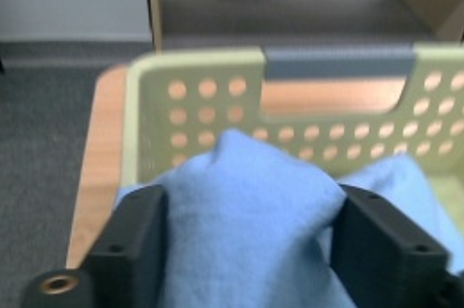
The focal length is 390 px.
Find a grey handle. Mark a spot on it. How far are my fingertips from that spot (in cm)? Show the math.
Where the fingertips would meet: pixel (241, 219), depth: about 11.4 cm
Grey handle: pixel (339, 61), depth: about 19.3 cm
Forward = object depth - fingertip depth = 19.3 - 11.4 = 7.9 cm
Right of the fingertips: about 5.6 cm
Down from the fingertips: about -7.3 cm
Total distance = sqrt(forward^2 + right^2 + down^2) = sqrt(7.9^2 + 5.6^2 + (-7.3)^2) = 12.1 cm
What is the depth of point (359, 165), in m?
0.243
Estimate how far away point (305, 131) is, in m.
0.221
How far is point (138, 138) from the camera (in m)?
0.152
